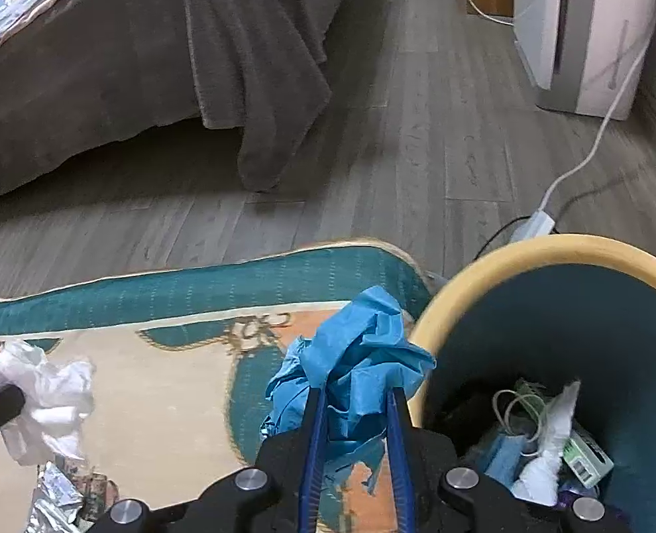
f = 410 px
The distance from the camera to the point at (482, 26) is 107.7 cm.
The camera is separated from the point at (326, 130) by 82.4 cm.
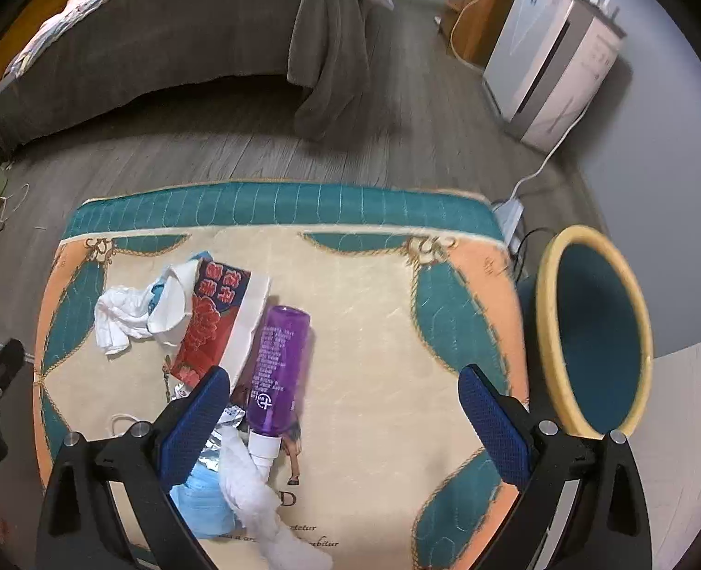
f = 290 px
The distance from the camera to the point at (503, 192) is 62.0 cm.
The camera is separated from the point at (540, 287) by 21.4 cm.
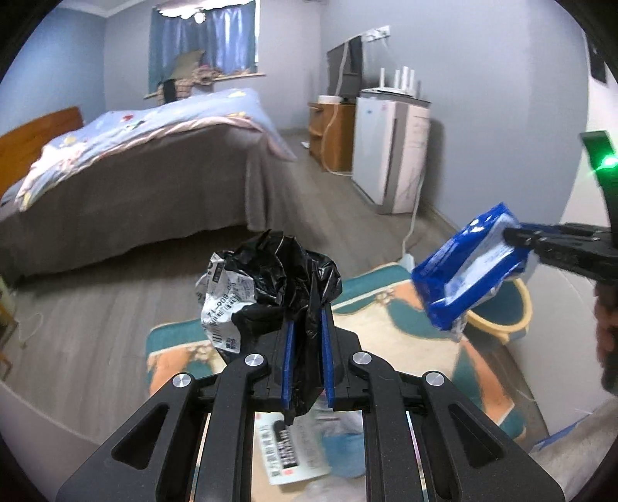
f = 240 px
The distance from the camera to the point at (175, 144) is 58.9 cm.
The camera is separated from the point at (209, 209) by 70.5 cm.
